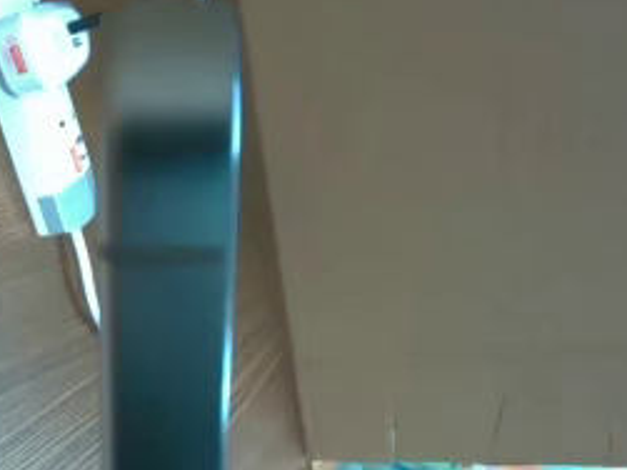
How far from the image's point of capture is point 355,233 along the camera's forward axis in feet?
3.029

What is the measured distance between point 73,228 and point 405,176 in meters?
0.434

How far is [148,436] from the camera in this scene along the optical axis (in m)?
0.060

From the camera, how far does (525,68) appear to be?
83.0 centimetres

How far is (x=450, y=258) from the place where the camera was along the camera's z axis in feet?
2.951

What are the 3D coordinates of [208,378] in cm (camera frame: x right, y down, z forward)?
(-0.8, 1.1, 6.0)

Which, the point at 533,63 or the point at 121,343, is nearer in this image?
the point at 121,343

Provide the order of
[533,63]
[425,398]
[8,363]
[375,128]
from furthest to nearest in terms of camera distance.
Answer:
[425,398]
[375,128]
[533,63]
[8,363]

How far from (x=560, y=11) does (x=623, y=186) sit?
174mm

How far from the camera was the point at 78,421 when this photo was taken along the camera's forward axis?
1.876 feet

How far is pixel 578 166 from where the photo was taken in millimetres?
840

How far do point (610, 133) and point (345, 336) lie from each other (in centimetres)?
34.5

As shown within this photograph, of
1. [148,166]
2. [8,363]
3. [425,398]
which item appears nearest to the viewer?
[148,166]

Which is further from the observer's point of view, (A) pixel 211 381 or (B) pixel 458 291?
(B) pixel 458 291

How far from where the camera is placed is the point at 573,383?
901 mm

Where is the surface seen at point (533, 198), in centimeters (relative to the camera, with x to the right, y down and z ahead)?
(21.2, -3.4, 85.9)

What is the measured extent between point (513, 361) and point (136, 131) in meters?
0.897

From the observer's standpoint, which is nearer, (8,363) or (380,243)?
(8,363)

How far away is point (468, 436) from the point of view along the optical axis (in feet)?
3.125

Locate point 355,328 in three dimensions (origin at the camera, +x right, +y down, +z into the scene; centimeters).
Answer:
(4.5, 10.9, 95.4)

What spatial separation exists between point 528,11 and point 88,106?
17.07 inches

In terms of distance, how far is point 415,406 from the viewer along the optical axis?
3.145ft

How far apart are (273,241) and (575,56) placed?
14.16 inches
